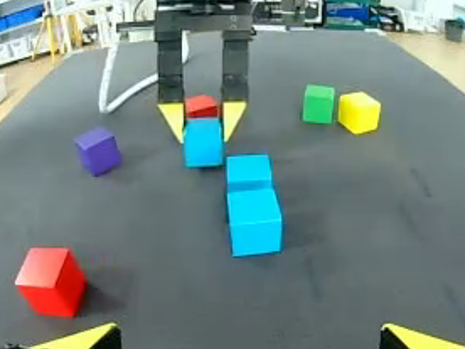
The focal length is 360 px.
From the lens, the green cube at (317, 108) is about 351 mm away.
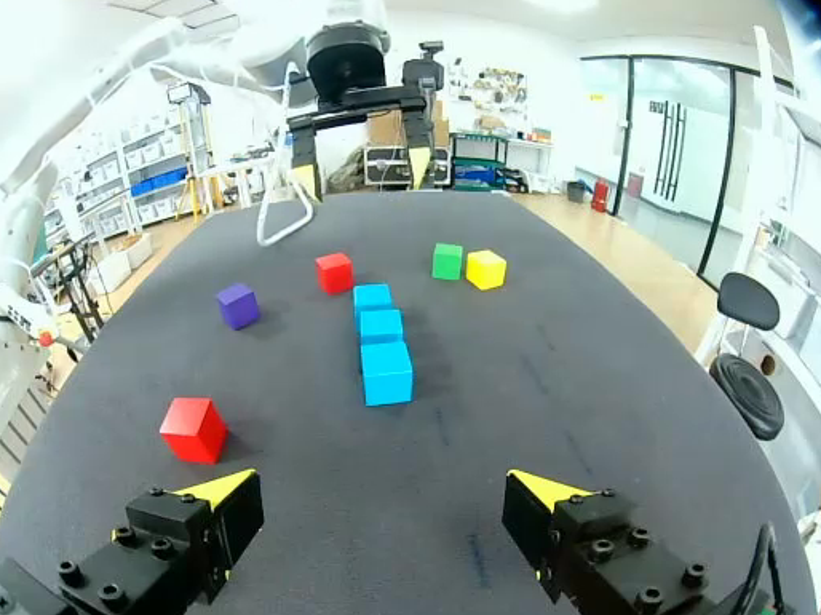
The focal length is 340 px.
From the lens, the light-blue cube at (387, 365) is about 213 mm away.
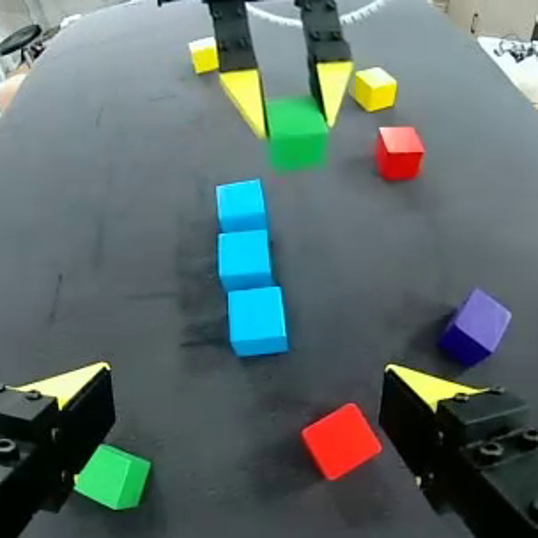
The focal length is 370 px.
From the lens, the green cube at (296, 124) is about 189 mm away.
